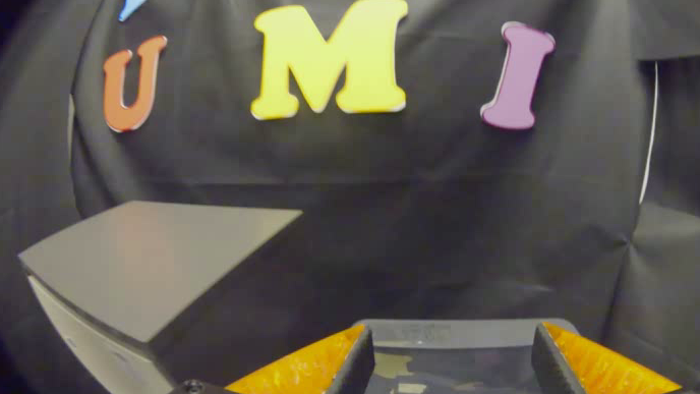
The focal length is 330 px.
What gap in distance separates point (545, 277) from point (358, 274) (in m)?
0.52

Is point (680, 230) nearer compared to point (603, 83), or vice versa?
point (680, 230)

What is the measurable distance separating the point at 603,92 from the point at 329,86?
0.63 metres

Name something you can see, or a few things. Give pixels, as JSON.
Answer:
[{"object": "grey box-like stand", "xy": [150, 265]}]

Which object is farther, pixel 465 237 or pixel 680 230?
pixel 465 237

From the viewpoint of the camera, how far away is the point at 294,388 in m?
0.09

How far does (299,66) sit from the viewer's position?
2.222ft

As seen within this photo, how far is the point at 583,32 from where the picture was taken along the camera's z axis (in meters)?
0.54

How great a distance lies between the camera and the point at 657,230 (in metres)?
0.47

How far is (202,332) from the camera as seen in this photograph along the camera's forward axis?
0.23m

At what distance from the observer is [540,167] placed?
697mm

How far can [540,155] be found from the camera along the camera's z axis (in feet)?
2.26

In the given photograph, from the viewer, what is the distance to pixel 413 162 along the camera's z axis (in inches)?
28.95

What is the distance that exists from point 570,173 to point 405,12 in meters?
0.59

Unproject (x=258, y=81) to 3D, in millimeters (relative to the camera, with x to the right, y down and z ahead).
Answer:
(-234, -299, 709)

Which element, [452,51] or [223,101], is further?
[223,101]

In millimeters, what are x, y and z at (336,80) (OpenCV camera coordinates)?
(-45, -285, 677)

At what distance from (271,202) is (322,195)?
13.7 centimetres
